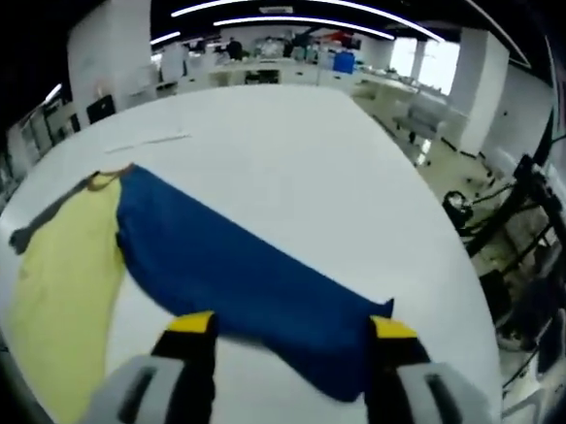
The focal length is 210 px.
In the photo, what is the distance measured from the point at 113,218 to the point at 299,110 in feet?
1.636

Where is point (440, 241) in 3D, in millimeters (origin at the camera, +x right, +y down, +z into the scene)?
(196, 33, 197)

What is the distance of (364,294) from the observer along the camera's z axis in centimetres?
15.6

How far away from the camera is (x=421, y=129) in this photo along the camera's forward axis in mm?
1700

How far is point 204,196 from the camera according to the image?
0.806 ft

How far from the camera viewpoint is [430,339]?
0.117 meters

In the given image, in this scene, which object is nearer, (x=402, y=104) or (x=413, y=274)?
(x=413, y=274)

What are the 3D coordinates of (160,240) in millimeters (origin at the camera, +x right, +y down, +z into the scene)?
(-130, 28, 187)

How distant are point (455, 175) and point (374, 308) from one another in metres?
2.923

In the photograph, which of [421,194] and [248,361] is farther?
[421,194]

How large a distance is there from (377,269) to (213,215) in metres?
0.180

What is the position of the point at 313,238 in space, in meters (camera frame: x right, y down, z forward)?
(0.030, 0.026, 0.201)

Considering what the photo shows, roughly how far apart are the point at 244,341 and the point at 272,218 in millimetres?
128

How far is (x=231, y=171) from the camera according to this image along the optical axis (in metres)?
0.285

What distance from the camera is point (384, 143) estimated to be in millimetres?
383

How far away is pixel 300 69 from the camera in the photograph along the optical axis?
179.0cm

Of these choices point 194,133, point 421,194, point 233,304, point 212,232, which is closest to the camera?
point 233,304

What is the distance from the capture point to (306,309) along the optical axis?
0.143 metres

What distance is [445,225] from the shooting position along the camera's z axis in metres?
0.216

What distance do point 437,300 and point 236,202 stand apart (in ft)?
0.812

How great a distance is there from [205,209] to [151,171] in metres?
0.171

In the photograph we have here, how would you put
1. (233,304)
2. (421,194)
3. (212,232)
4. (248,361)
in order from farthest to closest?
(421,194)
(212,232)
(233,304)
(248,361)

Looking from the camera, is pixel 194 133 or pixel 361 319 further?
pixel 194 133
